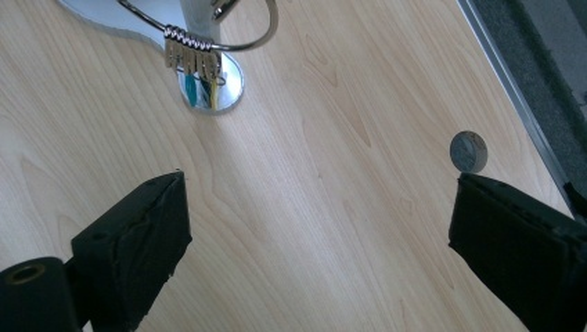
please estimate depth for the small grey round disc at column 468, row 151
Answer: 34.5 cm
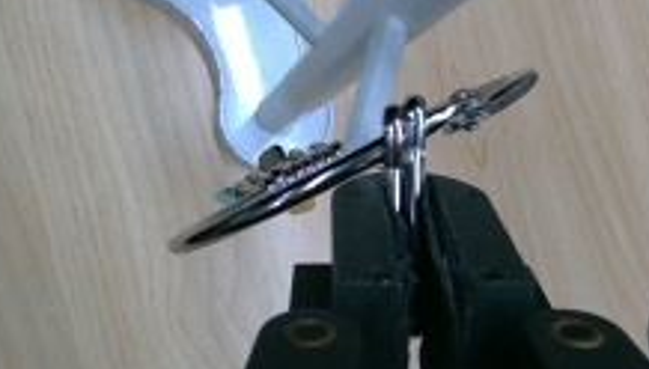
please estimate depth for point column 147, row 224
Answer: 31.9 cm
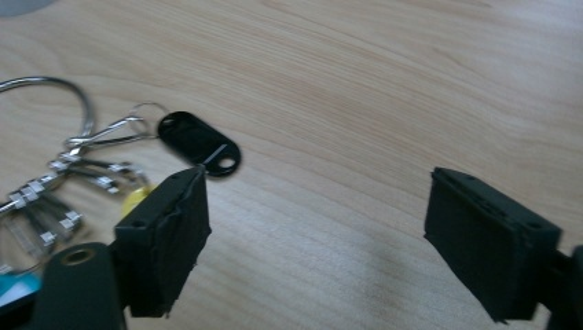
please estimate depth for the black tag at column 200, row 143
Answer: 14.3 cm
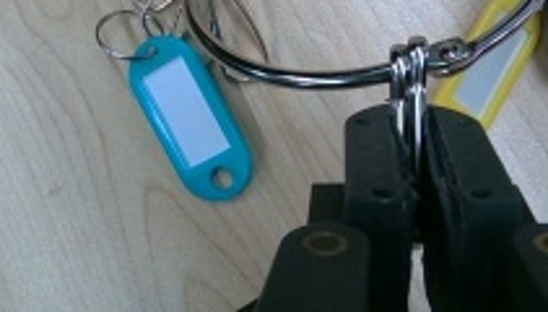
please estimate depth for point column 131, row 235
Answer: 16.6 cm
